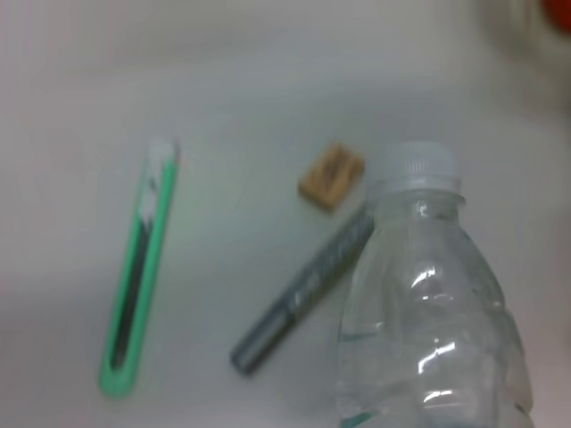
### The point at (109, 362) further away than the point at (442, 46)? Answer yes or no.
no

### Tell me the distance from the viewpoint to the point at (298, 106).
That's 31.5 cm.

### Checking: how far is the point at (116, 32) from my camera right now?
34.6 cm, roughly.

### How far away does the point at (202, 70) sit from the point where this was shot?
32.9 cm, roughly.

